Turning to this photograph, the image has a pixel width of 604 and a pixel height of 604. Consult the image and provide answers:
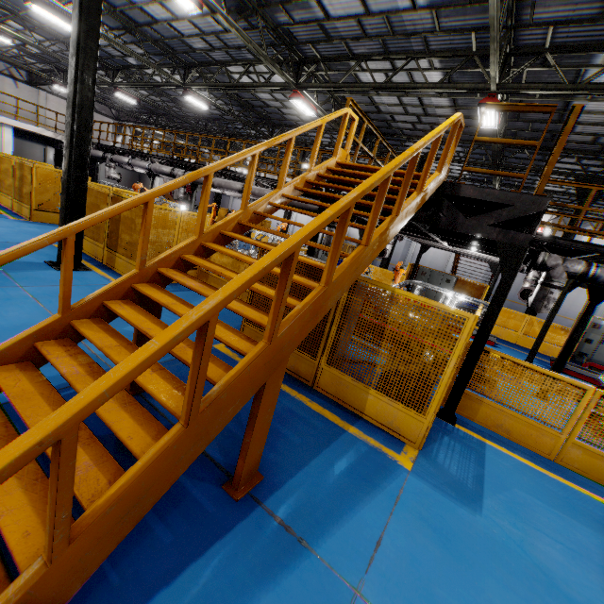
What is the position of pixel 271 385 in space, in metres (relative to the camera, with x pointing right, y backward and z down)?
(-0.30, -2.92, 0.81)

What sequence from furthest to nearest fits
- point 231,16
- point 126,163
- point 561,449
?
point 126,163
point 231,16
point 561,449

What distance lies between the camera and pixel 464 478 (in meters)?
4.34

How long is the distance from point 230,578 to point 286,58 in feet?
53.6

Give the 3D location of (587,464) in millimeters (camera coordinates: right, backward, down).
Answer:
(4871, -5152, 2777)

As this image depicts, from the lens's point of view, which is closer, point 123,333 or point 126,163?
point 123,333

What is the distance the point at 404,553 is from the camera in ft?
9.89

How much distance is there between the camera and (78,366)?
2.86m

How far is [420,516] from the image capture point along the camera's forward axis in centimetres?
349

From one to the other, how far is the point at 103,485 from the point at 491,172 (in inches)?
258

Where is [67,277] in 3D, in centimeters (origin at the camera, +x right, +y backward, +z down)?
(-238, -306, -24)

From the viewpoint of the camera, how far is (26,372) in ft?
9.48

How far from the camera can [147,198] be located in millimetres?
3432

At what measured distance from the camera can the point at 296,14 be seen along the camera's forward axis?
9.98 meters

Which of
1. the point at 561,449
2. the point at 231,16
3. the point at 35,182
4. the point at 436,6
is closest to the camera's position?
the point at 561,449

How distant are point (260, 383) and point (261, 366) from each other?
0.20m

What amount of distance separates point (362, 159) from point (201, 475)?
27.4m

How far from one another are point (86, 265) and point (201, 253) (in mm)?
6673

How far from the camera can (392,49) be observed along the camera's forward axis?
1041 cm

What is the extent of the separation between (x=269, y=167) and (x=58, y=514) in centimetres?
4485

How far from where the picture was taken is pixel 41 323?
10.1ft

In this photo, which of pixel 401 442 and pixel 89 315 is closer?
pixel 89 315

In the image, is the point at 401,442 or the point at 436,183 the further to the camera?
the point at 436,183
